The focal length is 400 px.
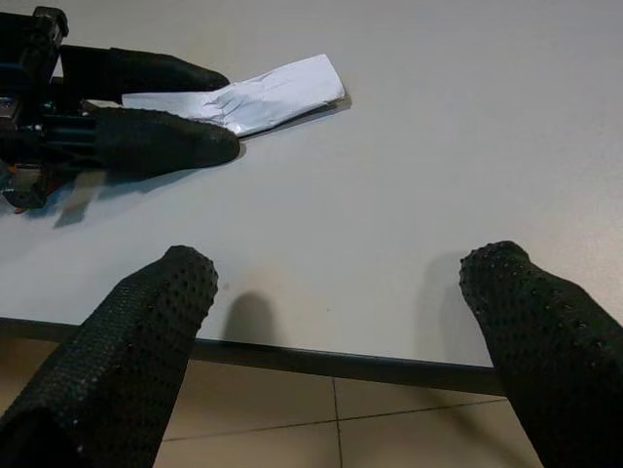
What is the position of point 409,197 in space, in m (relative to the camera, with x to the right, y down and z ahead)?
(0.035, -0.011, 0.138)

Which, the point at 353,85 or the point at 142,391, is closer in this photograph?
the point at 142,391

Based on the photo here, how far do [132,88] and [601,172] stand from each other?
0.653ft

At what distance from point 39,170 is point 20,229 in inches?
1.06

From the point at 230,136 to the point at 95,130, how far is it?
0.169ft

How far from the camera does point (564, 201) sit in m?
0.123

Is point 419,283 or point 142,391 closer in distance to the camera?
point 142,391

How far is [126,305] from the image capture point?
2.71 inches

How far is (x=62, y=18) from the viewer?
6.64 inches

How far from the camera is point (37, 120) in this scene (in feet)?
0.494

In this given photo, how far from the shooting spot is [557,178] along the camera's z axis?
0.419 ft

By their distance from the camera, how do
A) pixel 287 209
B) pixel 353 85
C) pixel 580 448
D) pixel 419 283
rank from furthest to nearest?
pixel 353 85 > pixel 287 209 > pixel 419 283 > pixel 580 448

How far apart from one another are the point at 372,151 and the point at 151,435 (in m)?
0.120

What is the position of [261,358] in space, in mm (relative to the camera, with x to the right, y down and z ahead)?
(-14, 37, 116)

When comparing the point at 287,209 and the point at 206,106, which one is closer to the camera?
the point at 287,209

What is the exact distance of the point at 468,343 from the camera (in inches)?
3.61

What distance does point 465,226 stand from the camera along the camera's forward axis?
0.117 metres

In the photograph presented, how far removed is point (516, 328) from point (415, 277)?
40mm

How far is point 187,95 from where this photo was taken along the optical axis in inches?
7.48

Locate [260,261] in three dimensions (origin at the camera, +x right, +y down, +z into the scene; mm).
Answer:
(-16, 10, 132)

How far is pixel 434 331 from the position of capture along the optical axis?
10.0 cm

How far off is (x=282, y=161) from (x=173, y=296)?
0.092m

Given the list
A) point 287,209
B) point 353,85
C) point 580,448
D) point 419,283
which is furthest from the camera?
point 353,85
